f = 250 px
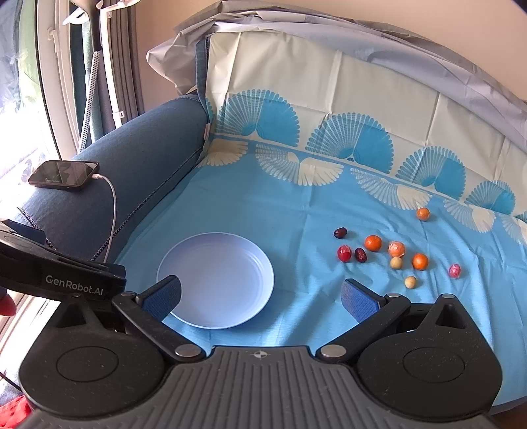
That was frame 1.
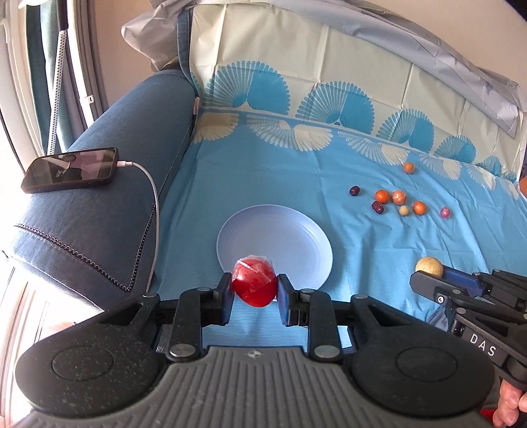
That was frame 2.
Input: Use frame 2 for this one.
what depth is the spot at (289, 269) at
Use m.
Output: 0.404 m
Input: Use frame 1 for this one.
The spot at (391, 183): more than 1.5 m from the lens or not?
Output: No
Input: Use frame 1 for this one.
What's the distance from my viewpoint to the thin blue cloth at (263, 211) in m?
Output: 0.566 m
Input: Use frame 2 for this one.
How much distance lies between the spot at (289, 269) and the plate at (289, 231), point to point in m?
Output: 0.084 m
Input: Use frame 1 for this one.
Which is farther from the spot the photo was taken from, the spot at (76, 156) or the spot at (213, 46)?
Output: The spot at (213, 46)
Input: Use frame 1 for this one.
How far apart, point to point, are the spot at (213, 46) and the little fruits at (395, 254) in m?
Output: 0.773 m
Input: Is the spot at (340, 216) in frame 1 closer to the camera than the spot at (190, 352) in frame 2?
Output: No
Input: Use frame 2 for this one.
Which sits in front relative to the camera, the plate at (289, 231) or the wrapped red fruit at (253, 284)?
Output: The wrapped red fruit
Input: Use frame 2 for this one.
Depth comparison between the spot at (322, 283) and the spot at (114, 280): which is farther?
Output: The spot at (322, 283)
